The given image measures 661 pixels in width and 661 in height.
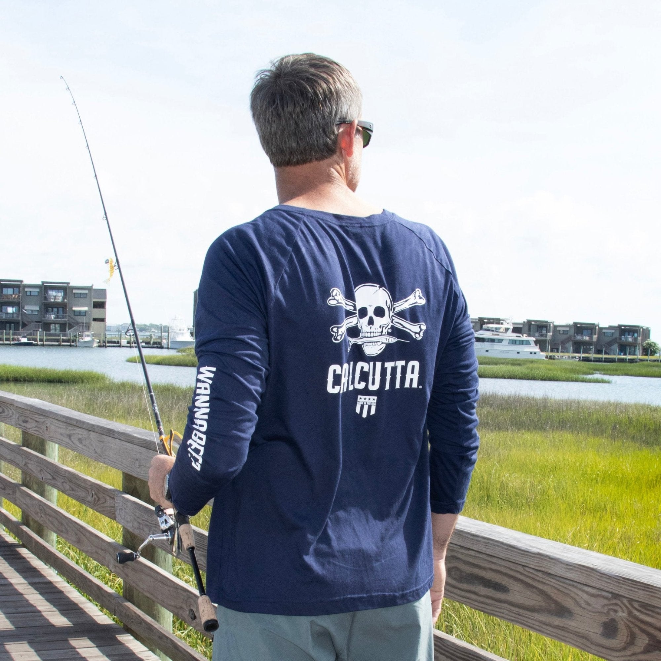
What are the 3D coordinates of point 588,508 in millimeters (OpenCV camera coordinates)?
(2687, 1856, 6840)

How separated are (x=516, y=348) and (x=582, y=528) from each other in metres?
76.1

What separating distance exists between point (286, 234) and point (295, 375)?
243mm

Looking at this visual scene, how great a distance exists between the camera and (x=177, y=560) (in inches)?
175

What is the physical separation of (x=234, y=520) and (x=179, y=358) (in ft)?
163

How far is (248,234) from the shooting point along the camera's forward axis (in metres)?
1.13

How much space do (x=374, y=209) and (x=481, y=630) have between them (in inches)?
113

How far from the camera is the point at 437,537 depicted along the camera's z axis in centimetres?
141

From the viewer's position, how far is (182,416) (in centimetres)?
1311

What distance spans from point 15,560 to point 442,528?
3572mm

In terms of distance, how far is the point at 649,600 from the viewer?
121 cm

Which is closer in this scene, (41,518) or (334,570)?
(334,570)

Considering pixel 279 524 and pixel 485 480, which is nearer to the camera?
pixel 279 524

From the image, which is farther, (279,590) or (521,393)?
(521,393)

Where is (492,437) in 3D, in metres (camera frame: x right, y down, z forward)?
(3.01, 1.98, 12.16)

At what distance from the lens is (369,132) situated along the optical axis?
1335 mm

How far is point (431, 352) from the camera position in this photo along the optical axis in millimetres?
1254

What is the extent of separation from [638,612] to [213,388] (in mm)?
894

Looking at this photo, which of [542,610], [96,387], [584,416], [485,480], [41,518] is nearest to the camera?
[542,610]

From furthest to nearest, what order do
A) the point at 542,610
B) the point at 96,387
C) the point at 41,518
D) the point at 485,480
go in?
the point at 96,387 > the point at 485,480 > the point at 41,518 > the point at 542,610

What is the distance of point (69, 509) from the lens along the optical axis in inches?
233

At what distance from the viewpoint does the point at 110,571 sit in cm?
333

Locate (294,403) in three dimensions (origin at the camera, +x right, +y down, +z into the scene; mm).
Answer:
(-61, 123, 1112)
